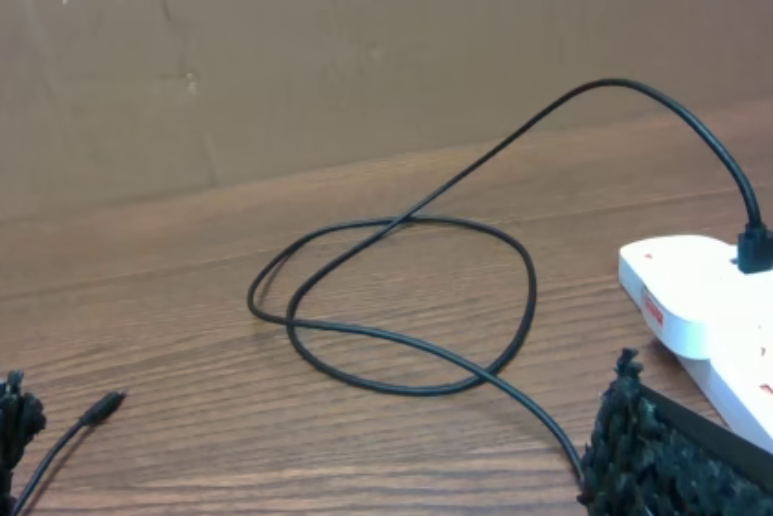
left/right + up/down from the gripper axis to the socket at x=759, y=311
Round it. Right by 20 centimeters, down by 9 centimeters
